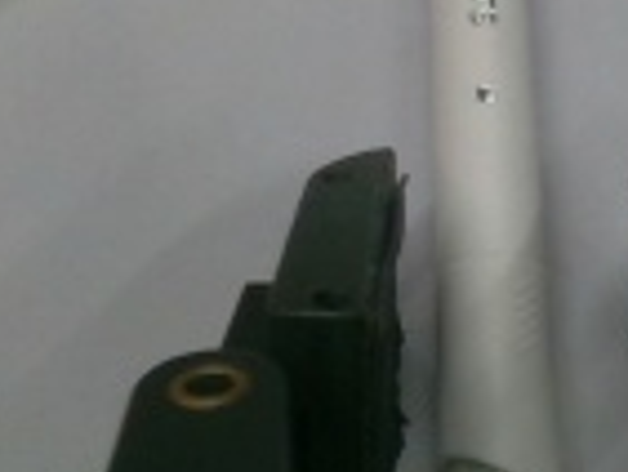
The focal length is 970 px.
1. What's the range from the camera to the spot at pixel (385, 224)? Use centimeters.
Its depth is about 8.6 centimeters.
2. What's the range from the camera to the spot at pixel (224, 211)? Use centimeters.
Its depth is about 12.3 centimeters.
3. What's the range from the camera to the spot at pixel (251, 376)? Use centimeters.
Its depth is about 7.1 centimeters.
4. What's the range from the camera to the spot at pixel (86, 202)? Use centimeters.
Its depth is about 12.5 centimeters.
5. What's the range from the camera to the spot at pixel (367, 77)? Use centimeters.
Its depth is about 12.8 centimeters.
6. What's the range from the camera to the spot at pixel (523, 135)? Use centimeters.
Its depth is about 11.6 centimeters.
